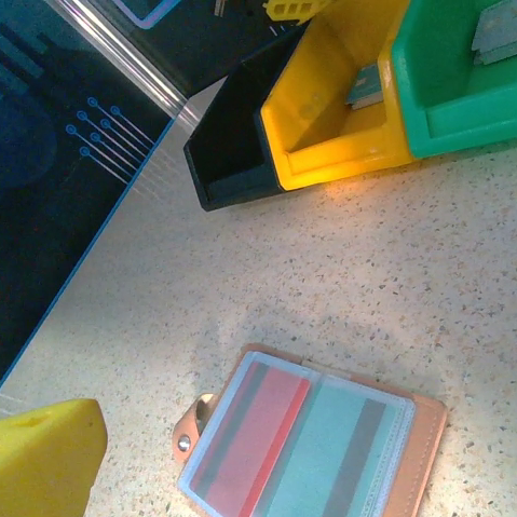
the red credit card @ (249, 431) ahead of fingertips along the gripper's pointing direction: 113 mm
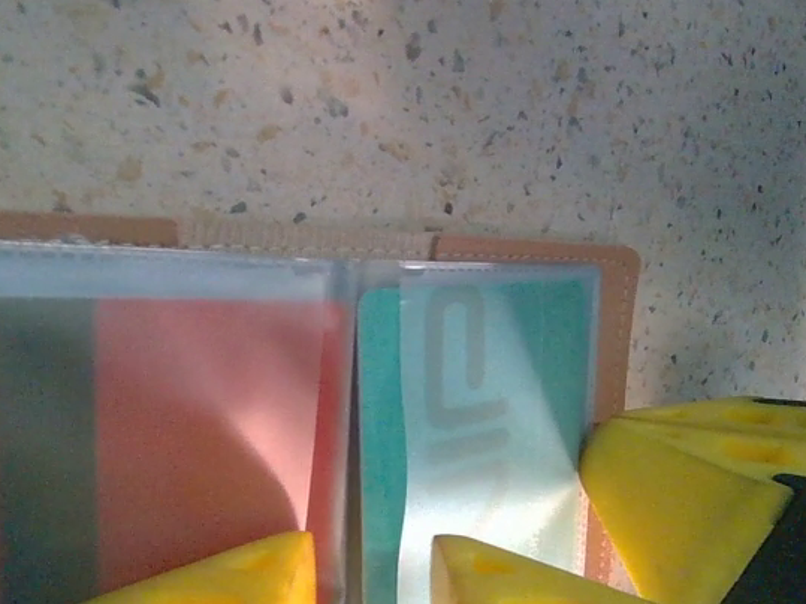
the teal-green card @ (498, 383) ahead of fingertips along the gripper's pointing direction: 32 mm
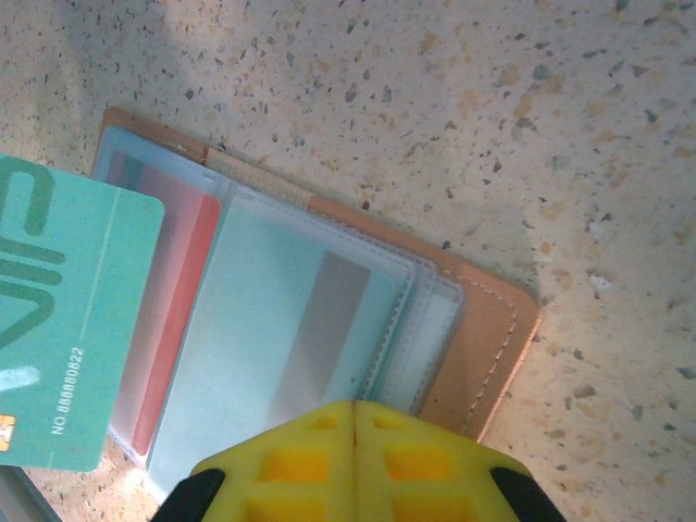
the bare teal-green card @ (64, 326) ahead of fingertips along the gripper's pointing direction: 29 mm
